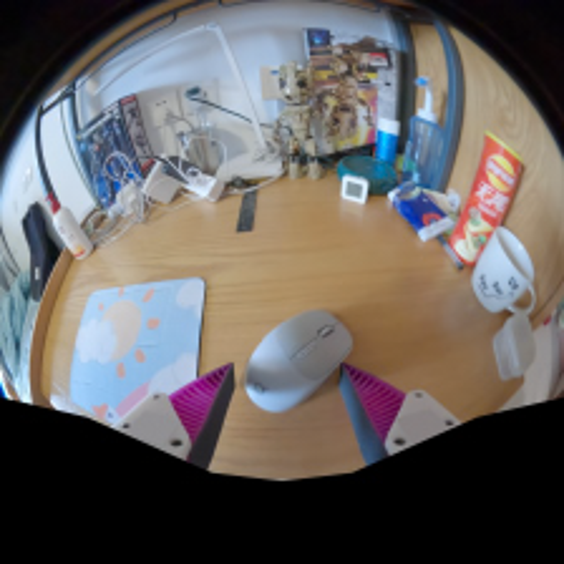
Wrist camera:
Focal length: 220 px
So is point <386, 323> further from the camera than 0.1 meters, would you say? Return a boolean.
True

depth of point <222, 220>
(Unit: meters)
0.352 meters.

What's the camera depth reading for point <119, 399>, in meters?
0.180 meters.

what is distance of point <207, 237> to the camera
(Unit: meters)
0.328 meters.

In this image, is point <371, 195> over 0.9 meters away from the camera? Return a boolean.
False

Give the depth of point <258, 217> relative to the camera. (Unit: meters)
0.344 meters.

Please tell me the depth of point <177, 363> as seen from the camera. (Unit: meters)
0.210 meters.

